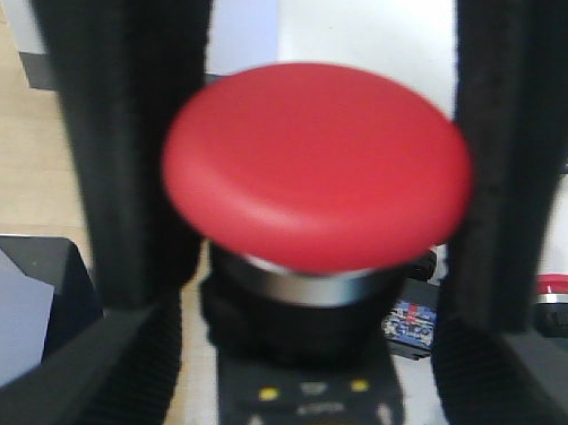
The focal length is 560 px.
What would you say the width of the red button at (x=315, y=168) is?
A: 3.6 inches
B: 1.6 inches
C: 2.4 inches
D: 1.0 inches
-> B
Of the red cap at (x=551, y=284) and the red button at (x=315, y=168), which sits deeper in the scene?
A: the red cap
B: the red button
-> A
